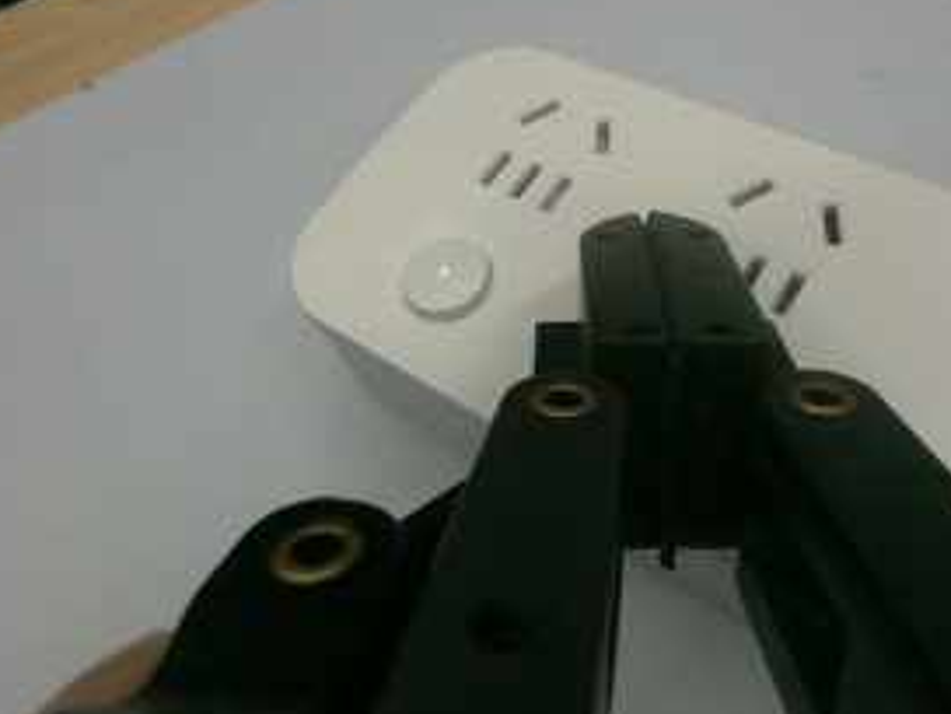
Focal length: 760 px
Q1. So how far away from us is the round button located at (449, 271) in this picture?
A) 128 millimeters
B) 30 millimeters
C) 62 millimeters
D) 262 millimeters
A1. A) 128 millimeters

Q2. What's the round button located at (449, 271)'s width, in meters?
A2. 0.015 meters

